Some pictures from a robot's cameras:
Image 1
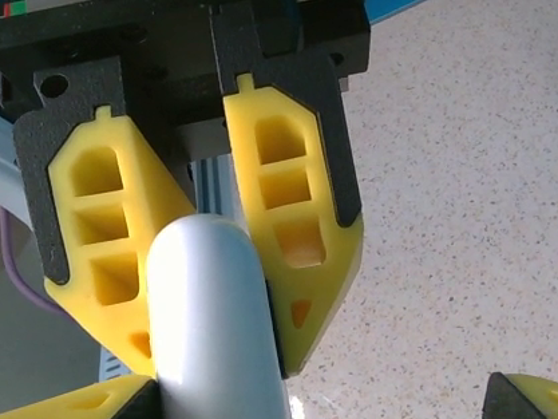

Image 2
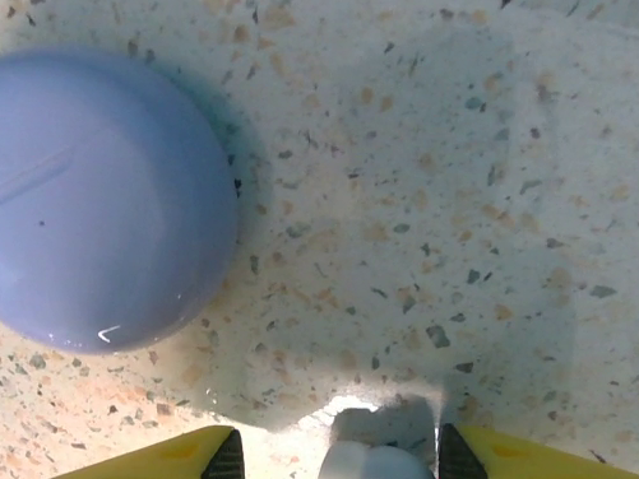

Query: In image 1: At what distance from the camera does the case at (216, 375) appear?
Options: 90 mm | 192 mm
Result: 90 mm
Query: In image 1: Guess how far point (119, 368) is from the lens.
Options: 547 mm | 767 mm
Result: 547 mm
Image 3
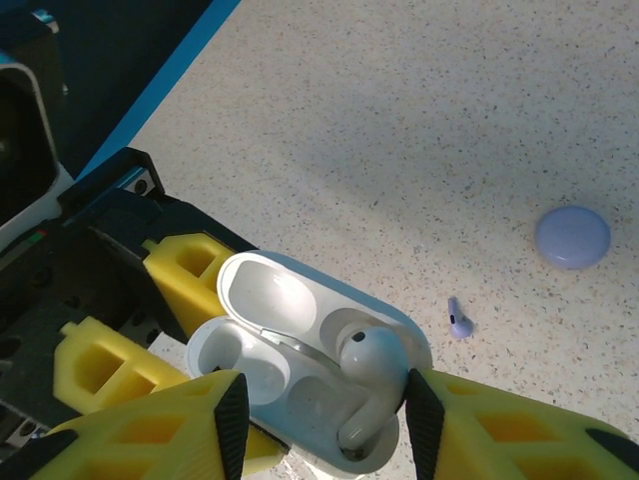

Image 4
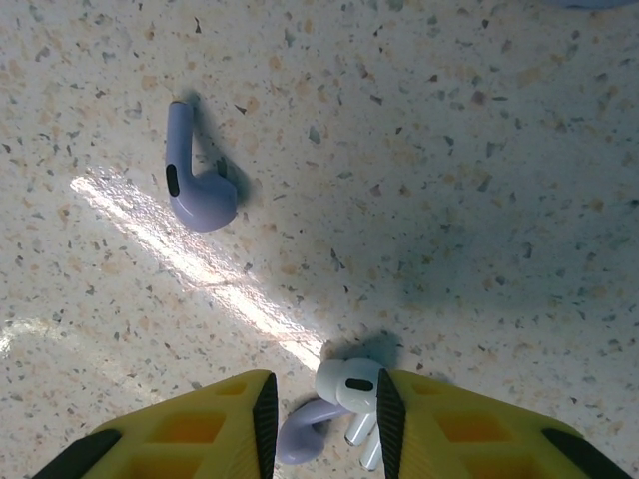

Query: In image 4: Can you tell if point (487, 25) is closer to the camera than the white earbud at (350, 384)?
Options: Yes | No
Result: Yes
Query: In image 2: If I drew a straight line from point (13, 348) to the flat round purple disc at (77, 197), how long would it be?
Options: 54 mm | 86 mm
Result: 54 mm
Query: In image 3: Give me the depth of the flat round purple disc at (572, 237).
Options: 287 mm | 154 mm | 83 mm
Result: 287 mm
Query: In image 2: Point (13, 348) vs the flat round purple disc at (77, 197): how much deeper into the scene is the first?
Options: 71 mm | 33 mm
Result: 33 mm
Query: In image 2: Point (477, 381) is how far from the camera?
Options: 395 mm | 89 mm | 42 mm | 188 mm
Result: 89 mm
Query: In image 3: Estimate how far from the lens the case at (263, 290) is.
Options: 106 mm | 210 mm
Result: 106 mm
